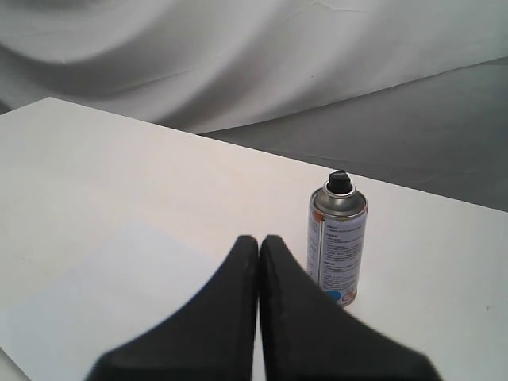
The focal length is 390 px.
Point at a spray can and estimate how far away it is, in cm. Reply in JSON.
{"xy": [336, 247], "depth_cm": 41.9}
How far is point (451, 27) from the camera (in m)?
0.818
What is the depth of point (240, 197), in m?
0.681
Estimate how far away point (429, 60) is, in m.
0.869
